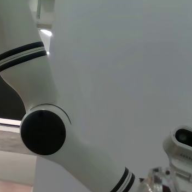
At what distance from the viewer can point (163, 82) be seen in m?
0.724

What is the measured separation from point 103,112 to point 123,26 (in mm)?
195

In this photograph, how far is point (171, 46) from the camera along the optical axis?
72.3cm

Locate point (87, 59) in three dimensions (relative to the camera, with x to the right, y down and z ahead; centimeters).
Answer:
(-1.9, -8.2, 74.9)

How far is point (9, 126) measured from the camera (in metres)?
4.758

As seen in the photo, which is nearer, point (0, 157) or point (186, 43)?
point (186, 43)

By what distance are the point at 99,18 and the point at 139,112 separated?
228mm

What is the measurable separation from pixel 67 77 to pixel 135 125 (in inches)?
7.47

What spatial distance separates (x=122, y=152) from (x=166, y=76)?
0.627 feet

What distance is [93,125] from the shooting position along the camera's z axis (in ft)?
2.441

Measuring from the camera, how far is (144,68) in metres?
0.731

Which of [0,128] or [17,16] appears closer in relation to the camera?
[17,16]

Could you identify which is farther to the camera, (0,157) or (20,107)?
(20,107)

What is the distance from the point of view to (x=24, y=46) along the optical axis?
1.381 ft

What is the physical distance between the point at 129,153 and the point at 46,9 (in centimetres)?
354.8

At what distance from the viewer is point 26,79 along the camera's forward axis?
0.427 m

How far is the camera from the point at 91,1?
75.0 centimetres

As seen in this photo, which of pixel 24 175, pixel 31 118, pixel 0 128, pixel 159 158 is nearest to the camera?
pixel 31 118

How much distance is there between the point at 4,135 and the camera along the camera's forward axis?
4307 mm

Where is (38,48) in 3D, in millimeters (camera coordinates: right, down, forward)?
(-75, -62, 432)

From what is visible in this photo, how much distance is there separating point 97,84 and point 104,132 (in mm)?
110

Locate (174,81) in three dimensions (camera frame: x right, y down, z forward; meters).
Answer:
(0.167, -0.030, 0.720)

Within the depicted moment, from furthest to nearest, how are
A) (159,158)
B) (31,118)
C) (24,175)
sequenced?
(24,175), (159,158), (31,118)
